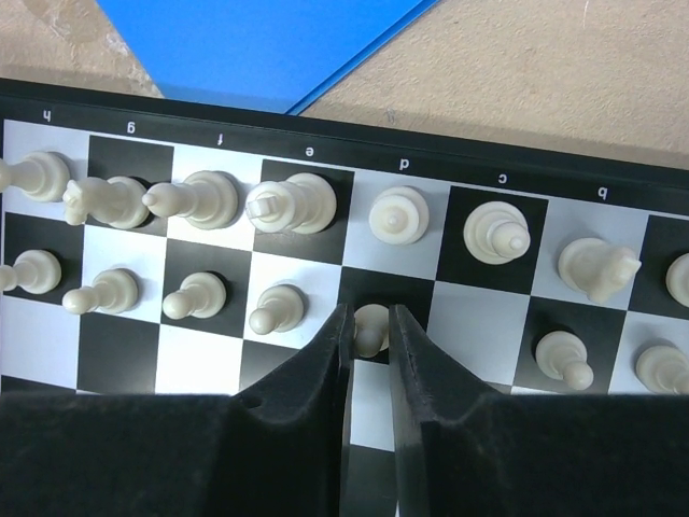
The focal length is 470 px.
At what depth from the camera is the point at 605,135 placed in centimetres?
15.5

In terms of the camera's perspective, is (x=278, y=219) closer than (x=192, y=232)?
Yes

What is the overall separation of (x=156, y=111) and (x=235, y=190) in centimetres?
3.8

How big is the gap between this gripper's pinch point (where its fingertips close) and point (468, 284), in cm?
3.4

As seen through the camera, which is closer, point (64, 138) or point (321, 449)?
point (321, 449)

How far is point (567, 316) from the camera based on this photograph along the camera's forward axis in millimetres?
148

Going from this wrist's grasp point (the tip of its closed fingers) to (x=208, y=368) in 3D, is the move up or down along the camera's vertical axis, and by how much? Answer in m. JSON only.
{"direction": "down", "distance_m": 0.022}

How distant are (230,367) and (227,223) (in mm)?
52

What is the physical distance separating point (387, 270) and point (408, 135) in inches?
1.76

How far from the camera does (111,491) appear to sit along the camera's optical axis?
3.1 cm

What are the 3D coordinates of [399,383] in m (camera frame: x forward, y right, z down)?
(0.089, 0.011, 0.024)

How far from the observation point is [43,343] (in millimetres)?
182

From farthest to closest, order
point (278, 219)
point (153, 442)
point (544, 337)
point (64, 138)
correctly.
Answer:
point (64, 138) → point (544, 337) → point (278, 219) → point (153, 442)

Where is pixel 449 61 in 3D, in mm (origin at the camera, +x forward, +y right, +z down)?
(161, 37, -68)

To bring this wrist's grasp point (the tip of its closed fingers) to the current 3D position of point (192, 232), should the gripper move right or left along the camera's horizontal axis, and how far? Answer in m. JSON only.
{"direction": "left", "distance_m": 0.061}

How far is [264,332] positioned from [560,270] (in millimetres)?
96

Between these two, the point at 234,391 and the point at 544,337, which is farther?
the point at 234,391

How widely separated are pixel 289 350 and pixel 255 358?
0.041 feet

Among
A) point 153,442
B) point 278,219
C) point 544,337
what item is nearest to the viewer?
point 153,442

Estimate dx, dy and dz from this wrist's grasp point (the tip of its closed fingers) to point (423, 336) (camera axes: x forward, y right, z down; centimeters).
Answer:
(-3.7, 1.1, 0.1)

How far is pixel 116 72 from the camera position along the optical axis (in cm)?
18.1

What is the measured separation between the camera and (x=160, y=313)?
0.563ft

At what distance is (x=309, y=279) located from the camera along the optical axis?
0.16m

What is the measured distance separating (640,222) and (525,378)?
0.204 ft

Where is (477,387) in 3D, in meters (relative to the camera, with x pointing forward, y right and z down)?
(0.081, 0.024, 0.023)

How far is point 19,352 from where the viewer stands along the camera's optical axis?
7.23 inches

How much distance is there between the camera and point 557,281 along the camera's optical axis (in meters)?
0.15
